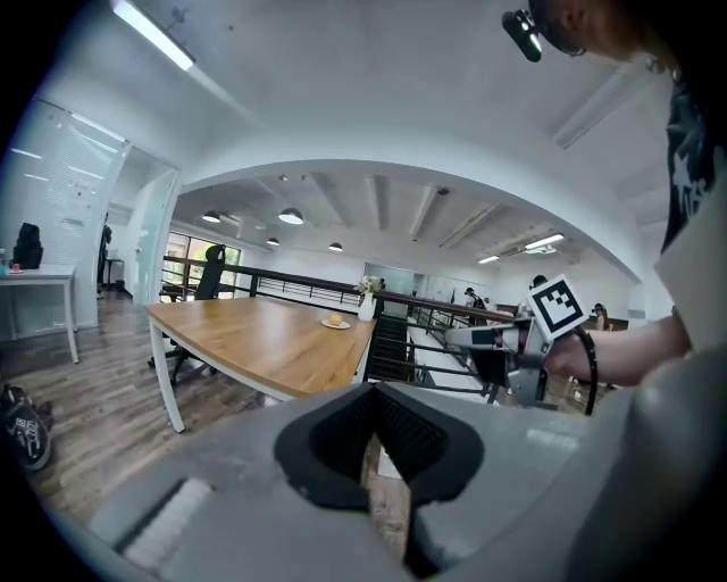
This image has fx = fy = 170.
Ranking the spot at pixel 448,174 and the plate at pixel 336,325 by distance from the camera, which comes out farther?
spot at pixel 448,174
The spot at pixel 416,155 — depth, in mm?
1282
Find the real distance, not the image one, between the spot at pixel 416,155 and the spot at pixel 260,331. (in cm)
180.5
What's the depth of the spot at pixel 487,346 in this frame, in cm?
19.5
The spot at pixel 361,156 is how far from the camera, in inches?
52.7
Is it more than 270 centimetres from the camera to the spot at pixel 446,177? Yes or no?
no
